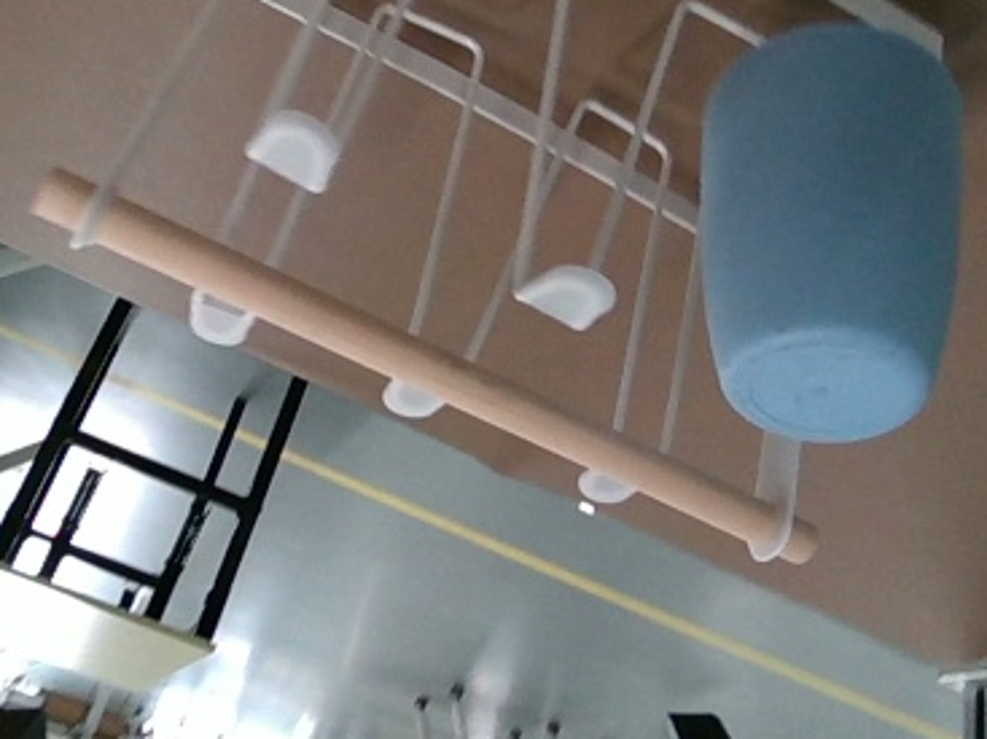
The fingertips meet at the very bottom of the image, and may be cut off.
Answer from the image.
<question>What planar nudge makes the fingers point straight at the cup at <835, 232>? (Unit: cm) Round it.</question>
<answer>Right by 11 cm, then up by 8 cm</answer>
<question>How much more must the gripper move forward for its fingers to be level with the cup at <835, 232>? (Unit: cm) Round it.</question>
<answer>~11 cm</answer>
